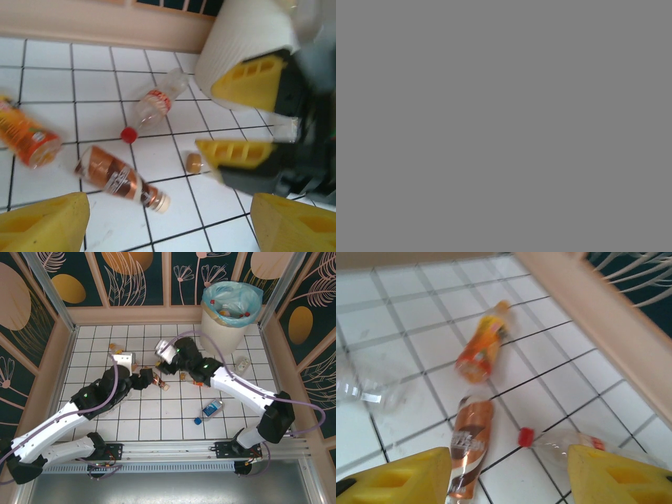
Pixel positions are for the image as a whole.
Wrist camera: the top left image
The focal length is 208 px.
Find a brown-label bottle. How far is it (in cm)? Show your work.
Pixel: (118, 180)
Edge pixels: (80, 157), (167, 208)
Apparent size = sqrt((167 - 80)**2 + (208 - 157)**2) = 101 px
Physical size ~ 16.6 cm
Distance = focal length * physical size / apparent size = 208 * 16.6 / 101 = 34.2 cm
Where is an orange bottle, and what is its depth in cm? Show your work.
Pixel: (26, 139)
Edge pixels: (10, 148), (32, 119)
Apparent size = sqrt((32 - 10)**2 + (148 - 119)**2) = 36 px
Physical size ~ 5.4 cm
Distance = focal length * physical size / apparent size = 208 * 5.4 / 36 = 31.2 cm
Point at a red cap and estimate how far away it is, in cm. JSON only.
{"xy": [129, 135], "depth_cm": 39.5}
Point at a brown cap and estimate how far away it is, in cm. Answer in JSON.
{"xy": [194, 163], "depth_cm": 40.0}
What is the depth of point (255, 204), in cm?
9.0
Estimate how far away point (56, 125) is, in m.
0.399
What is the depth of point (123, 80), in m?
0.521
